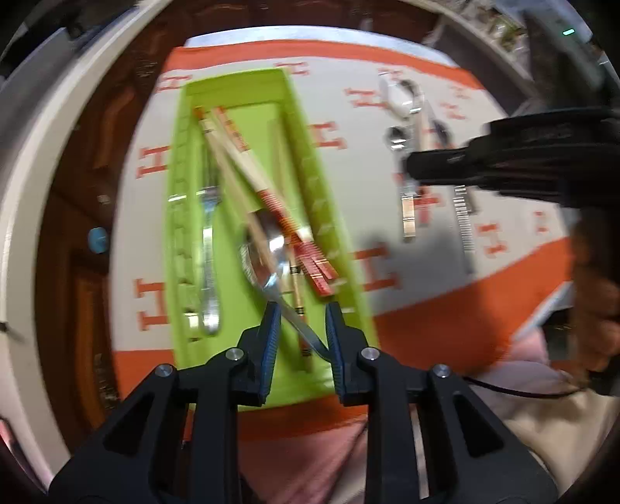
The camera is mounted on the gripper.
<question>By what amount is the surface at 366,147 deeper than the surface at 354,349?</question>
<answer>Roughly 155 millimetres</answer>
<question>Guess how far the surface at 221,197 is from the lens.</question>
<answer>Roughly 195 millimetres</answer>
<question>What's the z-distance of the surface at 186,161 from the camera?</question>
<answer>Roughly 192 millimetres</answer>
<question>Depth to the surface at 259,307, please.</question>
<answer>Roughly 172 millimetres</answer>
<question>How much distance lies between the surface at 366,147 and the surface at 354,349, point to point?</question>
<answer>Roughly 217 millimetres</answer>
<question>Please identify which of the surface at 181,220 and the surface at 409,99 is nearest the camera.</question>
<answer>The surface at 181,220</answer>
